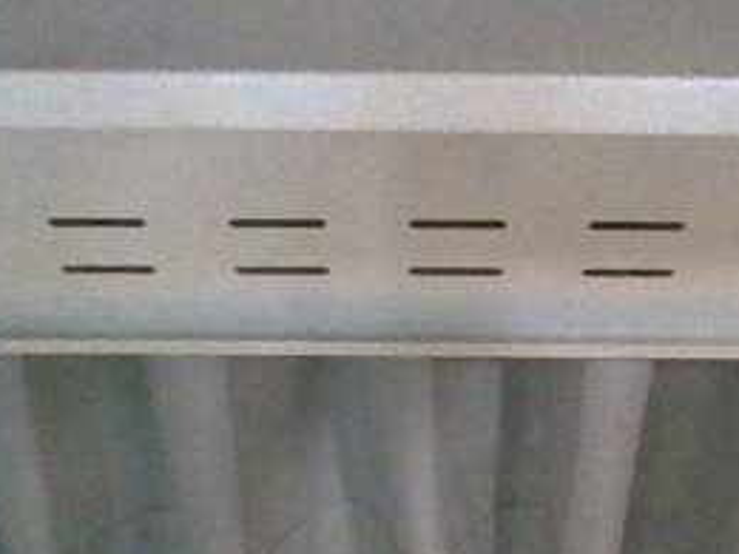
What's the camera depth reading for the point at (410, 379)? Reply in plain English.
The camera is 70.0 cm from the point at (410, 379).
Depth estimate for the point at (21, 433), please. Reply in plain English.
About 73.1 cm.
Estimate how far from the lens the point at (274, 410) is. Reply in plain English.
Its depth is about 76.3 cm.
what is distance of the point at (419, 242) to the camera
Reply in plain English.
It's 53.8 cm away.
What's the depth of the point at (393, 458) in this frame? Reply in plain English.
The depth is 73.3 cm.
